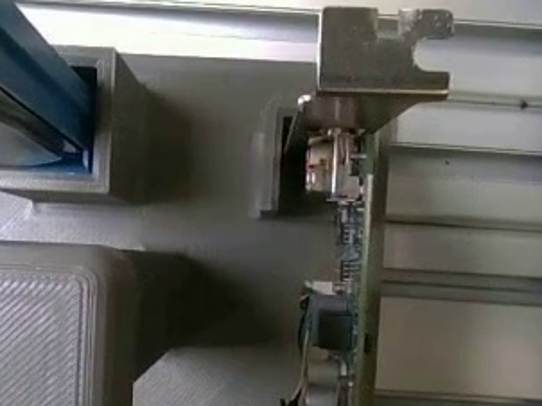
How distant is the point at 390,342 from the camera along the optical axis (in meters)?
0.23

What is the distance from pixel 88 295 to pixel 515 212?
181 millimetres

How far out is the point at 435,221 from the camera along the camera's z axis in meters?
0.23

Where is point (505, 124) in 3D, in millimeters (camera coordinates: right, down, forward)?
(75, -25, 234)

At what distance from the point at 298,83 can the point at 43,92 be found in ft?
0.31

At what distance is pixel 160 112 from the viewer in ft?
0.74

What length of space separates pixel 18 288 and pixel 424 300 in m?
0.17

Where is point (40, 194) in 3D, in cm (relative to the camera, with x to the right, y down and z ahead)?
(-6.5, -0.2, 20.0)

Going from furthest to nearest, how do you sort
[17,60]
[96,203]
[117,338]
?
[96,203] > [17,60] > [117,338]

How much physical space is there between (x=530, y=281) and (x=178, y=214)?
115 millimetres

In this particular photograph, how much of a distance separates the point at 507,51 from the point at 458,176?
0.04 metres

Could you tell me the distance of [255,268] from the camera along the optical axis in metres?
0.22

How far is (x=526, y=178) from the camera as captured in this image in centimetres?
23.2

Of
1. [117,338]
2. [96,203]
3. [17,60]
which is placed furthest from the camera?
[96,203]

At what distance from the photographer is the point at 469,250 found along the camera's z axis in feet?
0.76

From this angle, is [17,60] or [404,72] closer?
[404,72]

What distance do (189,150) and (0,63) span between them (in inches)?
3.90

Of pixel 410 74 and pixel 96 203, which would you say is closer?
pixel 410 74

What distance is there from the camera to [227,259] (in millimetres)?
222

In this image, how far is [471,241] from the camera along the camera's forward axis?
0.757 feet

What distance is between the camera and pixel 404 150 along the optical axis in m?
0.23

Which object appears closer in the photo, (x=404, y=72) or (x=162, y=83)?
(x=404, y=72)

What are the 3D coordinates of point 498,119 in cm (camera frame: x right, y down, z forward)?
(7.3, -2.6, 23.4)
